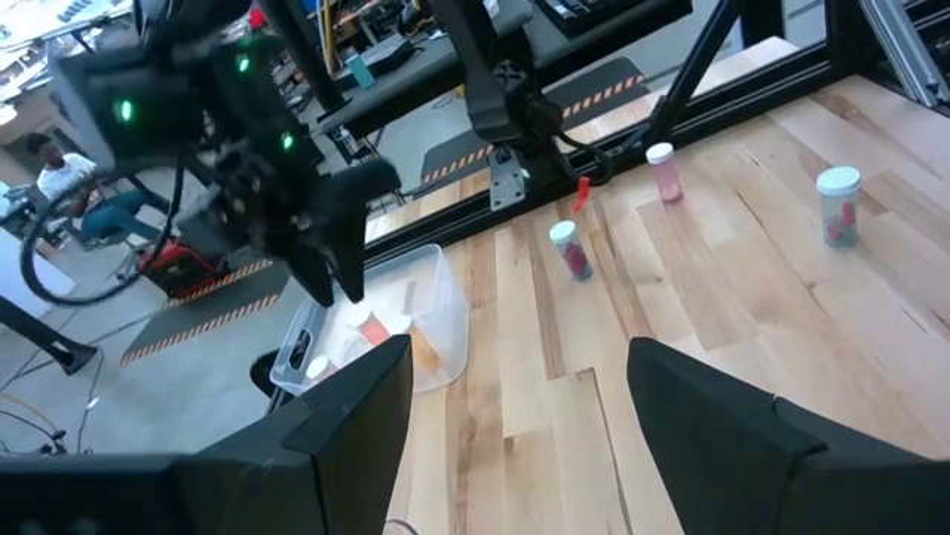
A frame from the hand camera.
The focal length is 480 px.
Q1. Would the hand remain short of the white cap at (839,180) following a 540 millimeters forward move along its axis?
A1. No.

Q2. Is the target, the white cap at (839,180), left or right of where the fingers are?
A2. Right.

